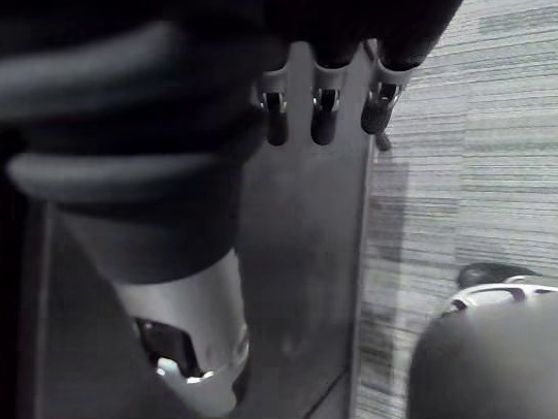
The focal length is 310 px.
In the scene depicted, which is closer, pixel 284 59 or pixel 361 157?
pixel 284 59

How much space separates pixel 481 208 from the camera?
22.56 inches

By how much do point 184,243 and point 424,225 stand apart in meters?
0.64

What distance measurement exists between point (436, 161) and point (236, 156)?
65.4cm

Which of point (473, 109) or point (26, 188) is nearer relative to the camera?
point (26, 188)

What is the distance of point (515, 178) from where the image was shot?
0.55m

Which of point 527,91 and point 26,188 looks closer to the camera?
point 26,188

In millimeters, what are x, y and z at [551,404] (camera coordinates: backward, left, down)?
(-113, -104, 75)

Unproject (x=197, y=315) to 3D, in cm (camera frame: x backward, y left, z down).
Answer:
(-7.4, 1.9, 2.5)

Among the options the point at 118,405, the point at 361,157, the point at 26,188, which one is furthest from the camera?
the point at 361,157

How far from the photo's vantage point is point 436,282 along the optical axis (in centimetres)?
59.4

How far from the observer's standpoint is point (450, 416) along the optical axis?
130 millimetres

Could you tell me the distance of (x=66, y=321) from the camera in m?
0.12

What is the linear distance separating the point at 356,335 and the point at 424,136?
1.386ft

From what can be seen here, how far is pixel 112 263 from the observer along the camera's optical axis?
0.07 meters

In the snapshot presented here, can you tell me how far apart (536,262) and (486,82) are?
349 mm

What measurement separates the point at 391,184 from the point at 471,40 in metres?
0.32

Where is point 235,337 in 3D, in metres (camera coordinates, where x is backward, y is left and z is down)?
(-0.085, 0.012, 0.035)

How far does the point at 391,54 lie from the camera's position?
0.291 ft

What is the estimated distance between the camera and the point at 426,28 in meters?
0.07

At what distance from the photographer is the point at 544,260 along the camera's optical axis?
51.8cm

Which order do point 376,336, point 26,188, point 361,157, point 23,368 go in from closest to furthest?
point 26,188, point 23,368, point 361,157, point 376,336

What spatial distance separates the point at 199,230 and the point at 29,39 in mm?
39
